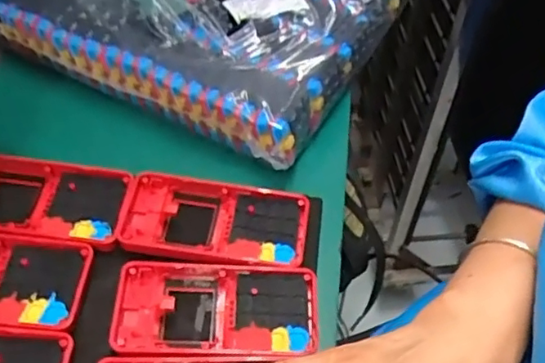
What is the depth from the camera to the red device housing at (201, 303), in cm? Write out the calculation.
Edges: (114, 307), (318, 311)
Physical span across the line of sight ≈ 12.6 cm
Span in the image = √((318 − 114)² + (311 − 307)²) = 204 px
Focal length ≈ 580 px
Distance from the camera = focal length × physical span / span in the image = 580 × 12.6 / 204 = 35.8 cm
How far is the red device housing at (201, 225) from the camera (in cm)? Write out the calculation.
Edges: (126, 211), (307, 237)
Physical span across the line of sight ≈ 12.4 cm
Span in the image = √((307 − 126)² + (237 − 211)²) = 183 px
Distance from the camera = focal length × physical span / span in the image = 580 × 12.4 / 183 = 39.3 cm
